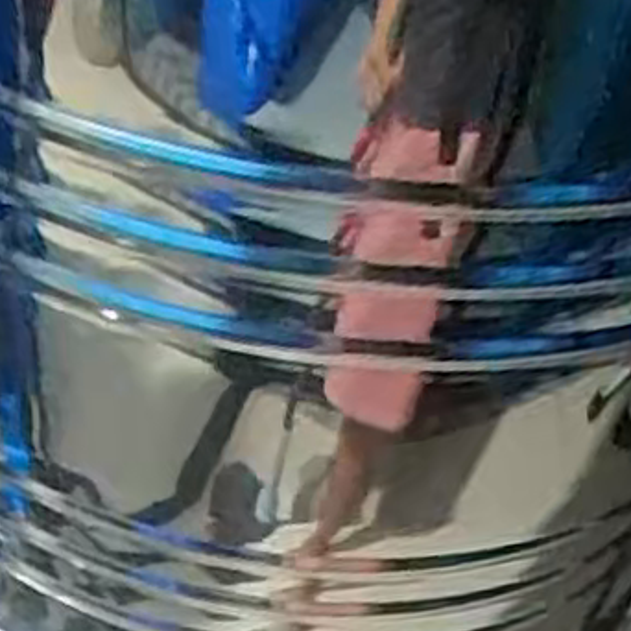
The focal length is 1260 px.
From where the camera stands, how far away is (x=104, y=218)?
2.325 feet

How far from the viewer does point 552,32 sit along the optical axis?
727mm

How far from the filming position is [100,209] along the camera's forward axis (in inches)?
27.78

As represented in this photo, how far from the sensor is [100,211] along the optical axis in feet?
2.31

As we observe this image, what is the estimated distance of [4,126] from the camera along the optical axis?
0.67 m

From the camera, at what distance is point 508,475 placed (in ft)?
3.33

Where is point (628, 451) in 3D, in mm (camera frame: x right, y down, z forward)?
(220, 98, 926)

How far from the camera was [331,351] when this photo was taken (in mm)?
707

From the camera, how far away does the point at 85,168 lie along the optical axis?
2.261 ft

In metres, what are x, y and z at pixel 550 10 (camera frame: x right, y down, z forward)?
(0.122, -0.159, 0.719)

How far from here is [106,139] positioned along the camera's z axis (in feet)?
2.21
